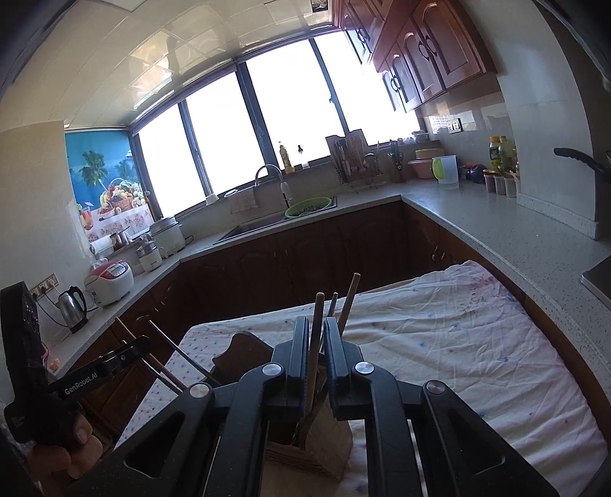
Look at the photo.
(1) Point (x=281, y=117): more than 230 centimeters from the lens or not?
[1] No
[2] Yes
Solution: [1] No
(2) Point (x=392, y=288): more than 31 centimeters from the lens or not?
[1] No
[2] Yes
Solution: [2] Yes
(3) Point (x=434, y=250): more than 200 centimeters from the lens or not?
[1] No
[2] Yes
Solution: [1] No
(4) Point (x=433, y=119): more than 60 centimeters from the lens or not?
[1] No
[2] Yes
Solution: [2] Yes
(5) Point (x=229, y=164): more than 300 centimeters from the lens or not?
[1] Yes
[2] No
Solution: [2] No
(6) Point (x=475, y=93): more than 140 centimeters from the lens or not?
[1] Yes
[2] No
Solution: [2] No
